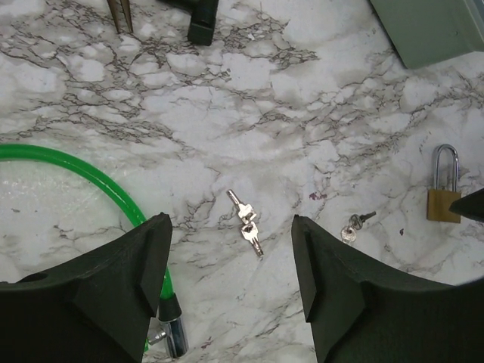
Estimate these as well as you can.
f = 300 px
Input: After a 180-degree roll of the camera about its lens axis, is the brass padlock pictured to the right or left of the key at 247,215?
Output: Left.
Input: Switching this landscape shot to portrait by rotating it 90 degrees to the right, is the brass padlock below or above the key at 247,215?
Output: Below.
